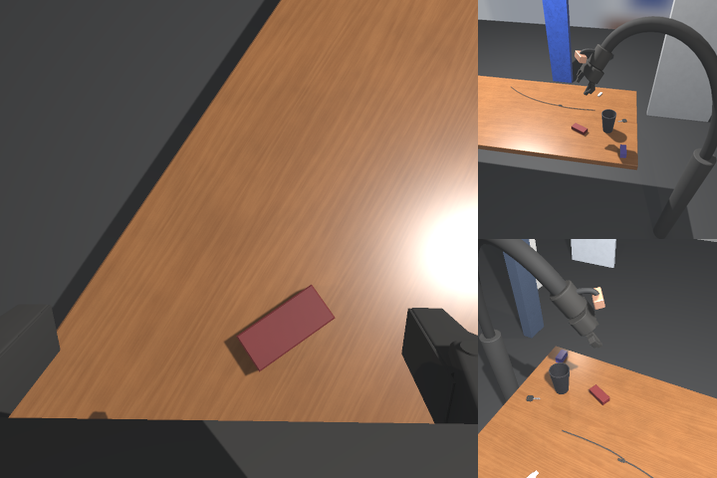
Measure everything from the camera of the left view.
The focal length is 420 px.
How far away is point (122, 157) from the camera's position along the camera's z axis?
1248mm

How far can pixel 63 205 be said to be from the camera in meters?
1.224

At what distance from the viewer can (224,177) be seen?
1.249 ft

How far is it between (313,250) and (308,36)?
0.216 metres

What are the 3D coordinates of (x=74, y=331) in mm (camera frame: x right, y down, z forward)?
(-137, 78, 357)

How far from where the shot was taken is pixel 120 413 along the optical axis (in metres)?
0.340

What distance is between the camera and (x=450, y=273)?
35.0 centimetres

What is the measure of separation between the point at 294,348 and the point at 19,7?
5.030 ft

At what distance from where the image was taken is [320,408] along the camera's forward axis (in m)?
0.332

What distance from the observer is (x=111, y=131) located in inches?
49.97

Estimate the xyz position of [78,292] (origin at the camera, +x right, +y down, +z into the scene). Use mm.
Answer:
(-438, 146, 1165)

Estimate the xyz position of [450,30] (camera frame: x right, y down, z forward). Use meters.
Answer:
(0.210, -0.207, 0.403)

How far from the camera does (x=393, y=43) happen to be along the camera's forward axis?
1.321 feet

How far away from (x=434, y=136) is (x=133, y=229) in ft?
0.946

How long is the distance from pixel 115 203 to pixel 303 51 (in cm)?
91.5

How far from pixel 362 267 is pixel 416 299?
0.171 feet

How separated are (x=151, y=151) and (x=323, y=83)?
922 millimetres

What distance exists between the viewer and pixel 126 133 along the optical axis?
1.265 m
